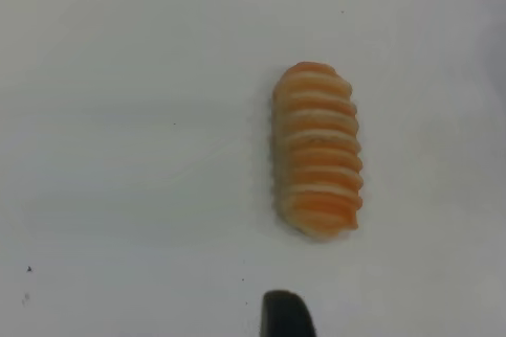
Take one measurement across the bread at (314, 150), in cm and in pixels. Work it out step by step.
Physical size ≈ 6.6 cm
Endpoints: (272, 153), (360, 147)
Size in the image = √((360 − 272)² + (153 − 147)²) = 88 px
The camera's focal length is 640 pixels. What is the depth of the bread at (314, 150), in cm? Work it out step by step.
Depth = focal length × physical size / size in the image = 640 × 6.6 / 88 = 48.0 cm
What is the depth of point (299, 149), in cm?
47.4
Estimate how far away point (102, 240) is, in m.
0.476
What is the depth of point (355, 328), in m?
0.455
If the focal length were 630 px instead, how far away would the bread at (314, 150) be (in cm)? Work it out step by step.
Depth = focal length × physical size / size in the image = 630 × 6.6 / 88 = 47.2 cm
